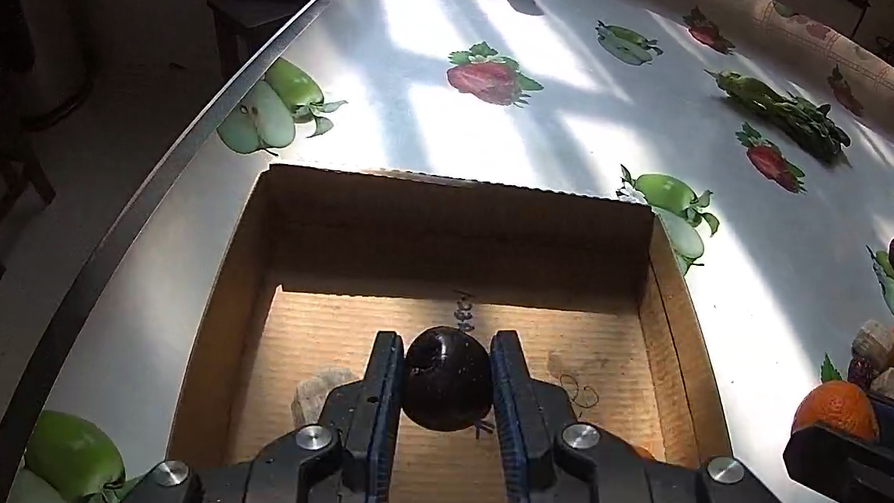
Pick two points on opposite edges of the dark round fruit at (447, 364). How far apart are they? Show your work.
True size ≈ 2.8 cm
Edges: (447, 326), (447, 431)
Apparent size = 431 - 326 = 105 px
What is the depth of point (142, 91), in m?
1.457
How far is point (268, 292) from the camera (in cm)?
21.3
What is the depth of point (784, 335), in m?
0.237
